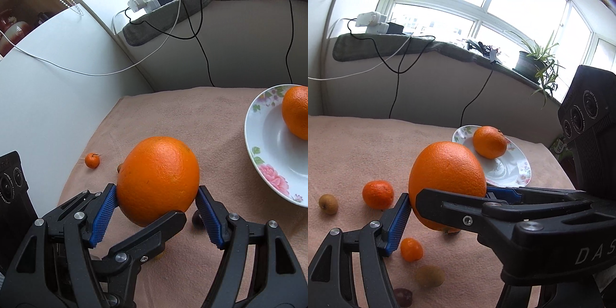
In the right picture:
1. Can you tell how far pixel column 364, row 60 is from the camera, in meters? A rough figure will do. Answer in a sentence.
The distance from the camera to pixel column 364, row 60 is 0.27 meters.
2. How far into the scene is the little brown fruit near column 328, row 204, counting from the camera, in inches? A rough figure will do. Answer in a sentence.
The little brown fruit near column 328, row 204 has a depth from the camera of 4 inches.
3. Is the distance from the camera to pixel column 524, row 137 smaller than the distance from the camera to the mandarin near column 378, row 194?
No.
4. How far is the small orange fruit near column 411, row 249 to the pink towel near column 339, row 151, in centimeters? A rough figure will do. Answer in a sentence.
Measured in 3D, the distance from the small orange fruit near column 411, row 249 to the pink towel near column 339, row 151 is 19 centimeters.
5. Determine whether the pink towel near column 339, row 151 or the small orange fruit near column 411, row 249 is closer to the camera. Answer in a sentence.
Between the pink towel near column 339, row 151 and the small orange fruit near column 411, row 249, the one more in the foreground is the small orange fruit.
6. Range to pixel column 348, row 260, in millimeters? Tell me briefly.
Pixel column 348, row 260 sits 42 millimeters from the camera.
